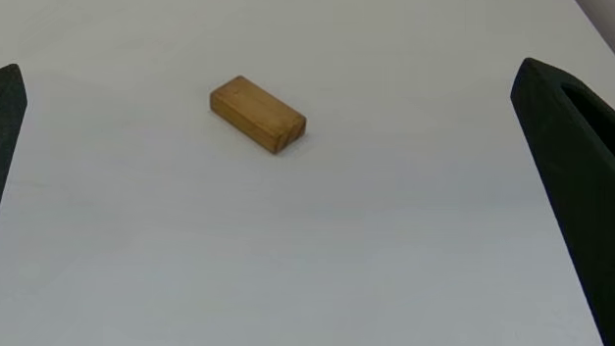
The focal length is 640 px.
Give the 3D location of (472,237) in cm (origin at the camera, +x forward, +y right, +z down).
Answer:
(39.0, 9.1, 3.6)

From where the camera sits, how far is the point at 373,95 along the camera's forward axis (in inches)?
18.24

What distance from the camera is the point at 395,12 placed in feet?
1.792

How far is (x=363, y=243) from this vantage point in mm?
372

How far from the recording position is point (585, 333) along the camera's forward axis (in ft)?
1.173

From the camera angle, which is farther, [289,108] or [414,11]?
[414,11]

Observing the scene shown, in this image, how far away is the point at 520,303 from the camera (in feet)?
1.195

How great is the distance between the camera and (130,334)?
305 millimetres

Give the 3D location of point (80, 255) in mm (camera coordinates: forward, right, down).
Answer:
(329, -121, 45)

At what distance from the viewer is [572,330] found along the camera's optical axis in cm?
35.8

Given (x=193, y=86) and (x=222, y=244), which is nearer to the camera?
(x=222, y=244)

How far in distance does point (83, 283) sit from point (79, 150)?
0.097 m

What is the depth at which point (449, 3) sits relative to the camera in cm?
56.7

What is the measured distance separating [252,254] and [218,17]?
8.94 inches

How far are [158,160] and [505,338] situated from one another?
21.2cm

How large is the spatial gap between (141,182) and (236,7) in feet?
0.673

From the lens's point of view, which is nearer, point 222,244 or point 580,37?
point 222,244

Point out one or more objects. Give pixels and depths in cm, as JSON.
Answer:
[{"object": "rectangular block", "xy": [257, 116], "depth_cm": 39.9}]
